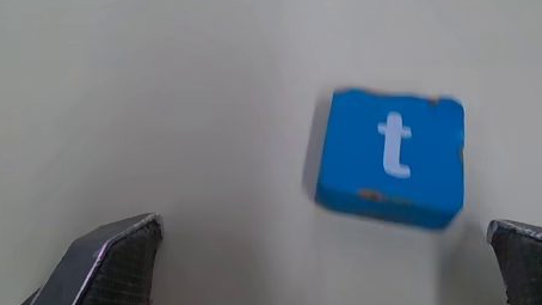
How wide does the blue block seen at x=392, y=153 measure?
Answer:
0.030 meters.
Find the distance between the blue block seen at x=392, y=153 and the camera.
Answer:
0.103 meters.
